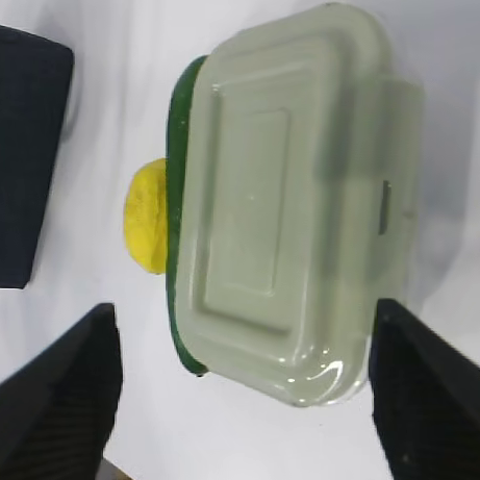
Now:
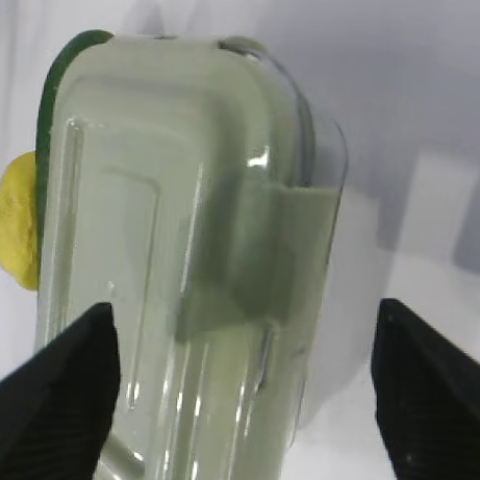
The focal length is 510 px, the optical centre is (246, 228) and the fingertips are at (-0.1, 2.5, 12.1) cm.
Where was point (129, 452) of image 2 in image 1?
[274, 328]
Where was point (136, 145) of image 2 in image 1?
[272, 84]
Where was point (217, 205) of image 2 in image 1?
[340, 105]
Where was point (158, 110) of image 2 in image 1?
[289, 53]
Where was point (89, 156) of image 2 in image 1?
[230, 109]
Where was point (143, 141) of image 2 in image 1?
[277, 79]
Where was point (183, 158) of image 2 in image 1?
[309, 81]
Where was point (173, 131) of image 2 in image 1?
[302, 63]
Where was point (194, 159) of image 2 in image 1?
[318, 77]
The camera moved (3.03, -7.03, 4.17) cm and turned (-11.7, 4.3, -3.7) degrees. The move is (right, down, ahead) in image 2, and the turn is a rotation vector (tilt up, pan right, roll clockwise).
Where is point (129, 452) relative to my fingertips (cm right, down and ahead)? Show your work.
Same point in image 1: (274, 328)
Lens distortion: small
Corrected for the turn = (274, 328) rotated by (11.7, -4.3, 3.7) degrees = (232, 223)
Shift in y = 223 - 452 = -229 px
Pixels from centre = 223 - 228 = -5 px
Depth = (focal length · move down - pixels from centre · move ahead) / shift = (510 · (-7.03) - (-5) · 4.17) / (-229) = (-3585.3 - (-20.85)) / (-229) = -3564.45 / (-229) = 15.6 cm
Right of the camera = (x - centre x) · depth / focal length = (129 - 246) · 15.6 / 510 = -3.6 cm
Down from the camera = (y - centre y) · depth / focal length = (452 - 228) · 15.6 / 510 = 6.9 cm
Offset = (right, down, depth) - fingertips = (-3.6, 6.9, 15.6) - (-0.1, 2.5, 12.1) = (-3.5, 4.4, 3.5) cm
Is that point where the fingertips would close? no
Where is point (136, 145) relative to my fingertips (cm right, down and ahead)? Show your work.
Same point in image 1: (272, 84)
Lens distortion: small
Corrected for the turn = (272, 84) rotated by (11.7, -4.3, 3.7) degrees = (248, -36)
Shift in y = -36 - 145 = -181 px
Pixels from centre = -36 - 228 = -264 px
Depth = (focal length · move down - pixels from centre · move ahead) / shift = (510 · (-7.03) - (-264) · 4.17) / (-181) = (-3585.3 - (-1100.88)) / (-181) = -2484.42 / (-181) = 13.7 cm
Right of the camera = (x - centre x) · depth / focal length = (136 - 246) · 13.7 / 510 = -3.0 cm
Down from the camera = (y - centre y) · depth / focal length = (145 - 228) · 13.7 / 510 = -2.2 cm
Offset = (right, down, depth) - fingertips = (-3.0, -2.2, 13.7) - (-0.1, 2.5, 12.1) = (-2.9, -4.7, 1.6) cm
Is that point where the fingertips would close? no
